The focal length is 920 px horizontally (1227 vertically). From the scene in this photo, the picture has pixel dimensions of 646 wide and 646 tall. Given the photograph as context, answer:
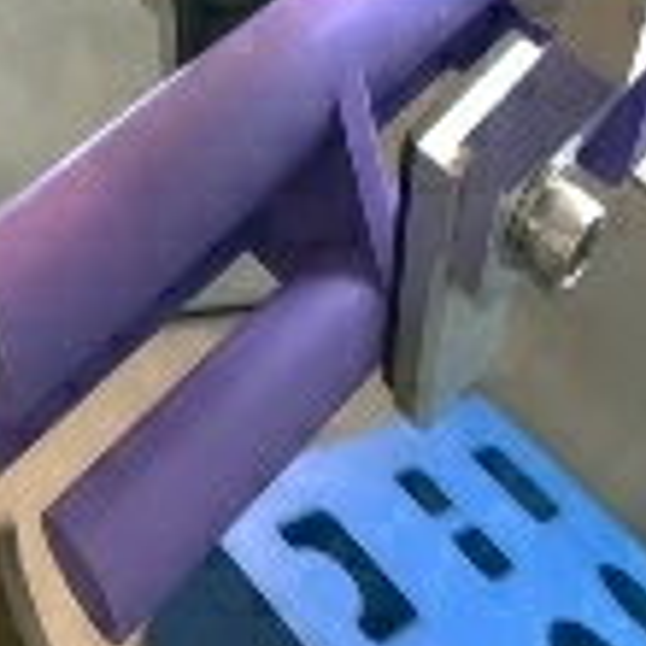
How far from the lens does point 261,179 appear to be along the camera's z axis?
0.11 metres

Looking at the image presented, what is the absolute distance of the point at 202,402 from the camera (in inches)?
4.27

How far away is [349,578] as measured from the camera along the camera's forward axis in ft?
1.07

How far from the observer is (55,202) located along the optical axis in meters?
0.10

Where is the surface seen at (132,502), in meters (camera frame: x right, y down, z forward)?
(-0.021, 0.015, 0.101)

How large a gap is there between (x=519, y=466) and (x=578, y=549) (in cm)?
4.8

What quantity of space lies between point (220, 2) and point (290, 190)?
30 millimetres

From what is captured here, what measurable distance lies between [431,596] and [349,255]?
236 millimetres

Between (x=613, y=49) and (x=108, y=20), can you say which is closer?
(x=613, y=49)

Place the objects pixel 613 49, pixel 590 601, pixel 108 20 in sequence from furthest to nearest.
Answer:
pixel 108 20 > pixel 590 601 > pixel 613 49

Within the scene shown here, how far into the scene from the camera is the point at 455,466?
0.42 metres

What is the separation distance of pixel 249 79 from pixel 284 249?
2.2 centimetres

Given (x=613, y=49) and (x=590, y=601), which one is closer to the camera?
(x=613, y=49)

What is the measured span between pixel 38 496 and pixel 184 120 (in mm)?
283

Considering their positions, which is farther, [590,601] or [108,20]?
[108,20]

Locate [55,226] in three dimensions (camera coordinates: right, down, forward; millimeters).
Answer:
(-28, -8, 97)

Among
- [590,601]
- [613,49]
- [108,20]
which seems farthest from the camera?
[108,20]

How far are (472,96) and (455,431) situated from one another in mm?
353

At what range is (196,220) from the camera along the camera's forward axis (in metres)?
0.11

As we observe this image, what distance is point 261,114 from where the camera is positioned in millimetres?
110

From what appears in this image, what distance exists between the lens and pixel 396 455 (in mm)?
406

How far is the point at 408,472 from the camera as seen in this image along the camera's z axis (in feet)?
1.33

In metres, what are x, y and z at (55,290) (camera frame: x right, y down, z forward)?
(-0.028, -0.003, 0.097)
